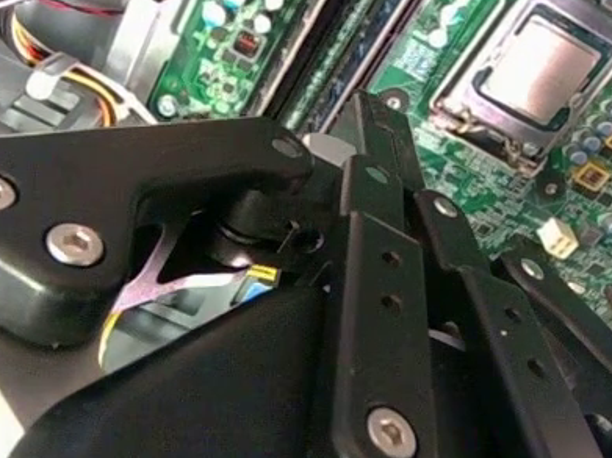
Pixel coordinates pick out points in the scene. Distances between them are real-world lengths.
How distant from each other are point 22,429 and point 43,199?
1.09 inches

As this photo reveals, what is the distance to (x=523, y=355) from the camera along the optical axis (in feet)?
0.292

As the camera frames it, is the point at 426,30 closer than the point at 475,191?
Yes

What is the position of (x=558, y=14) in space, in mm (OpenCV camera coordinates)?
(86, -73, 202)

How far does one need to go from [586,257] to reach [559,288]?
16.2 centimetres

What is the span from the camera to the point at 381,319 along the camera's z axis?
8.2 centimetres

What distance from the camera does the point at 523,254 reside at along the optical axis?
129 mm

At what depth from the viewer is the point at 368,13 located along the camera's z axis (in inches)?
8.13

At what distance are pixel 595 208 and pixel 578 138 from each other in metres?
0.037

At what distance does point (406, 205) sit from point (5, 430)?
0.087 metres

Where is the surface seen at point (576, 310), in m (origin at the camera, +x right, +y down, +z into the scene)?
(0.051, 0.015, 0.117)

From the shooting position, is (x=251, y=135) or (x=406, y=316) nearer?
(x=406, y=316)

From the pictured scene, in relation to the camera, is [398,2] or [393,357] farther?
[398,2]

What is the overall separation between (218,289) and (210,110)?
0.330 ft

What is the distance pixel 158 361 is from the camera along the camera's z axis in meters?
0.072

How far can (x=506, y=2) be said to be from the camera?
204mm

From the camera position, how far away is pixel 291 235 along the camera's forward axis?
0.115 metres

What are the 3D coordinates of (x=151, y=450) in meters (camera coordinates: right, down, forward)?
(-0.015, 0.021, 0.062)

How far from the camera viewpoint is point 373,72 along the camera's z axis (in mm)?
218

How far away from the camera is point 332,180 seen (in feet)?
0.420

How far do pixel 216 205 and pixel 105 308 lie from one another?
38mm

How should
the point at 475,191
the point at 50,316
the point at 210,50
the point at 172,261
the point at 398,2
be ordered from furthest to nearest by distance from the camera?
the point at 475,191
the point at 210,50
the point at 398,2
the point at 172,261
the point at 50,316

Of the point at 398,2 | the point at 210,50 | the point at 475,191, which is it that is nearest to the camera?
the point at 398,2
